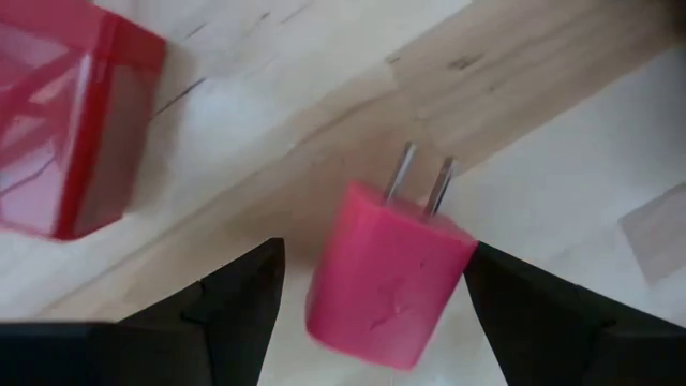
Prompt: Can you estimate how far the surface at column 630, row 288 is from the surface at column 42, row 177 (cm)? Reply in plain English.
Response: The actual distance between the surface at column 42, row 177 and the surface at column 630, row 288 is close to 18.6cm.

Prompt: Depth to the red plug block at pixel column 387, row 272, please. Measure in cm. Reply in plain English.
Response: The range from the camera to the red plug block at pixel column 387, row 272 is 8.4cm.

Prompt: So how far away from us is the surface at column 42, row 177 in this picture (cm)? Reply in plain English.
Response: The surface at column 42, row 177 sits 7.7cm from the camera.

Prompt: Depth estimate for the surface at column 630, row 288, please. Measure in cm. Reply in plain English.
Response: From where the picture was taken, the surface at column 630, row 288 is about 12.8cm away.

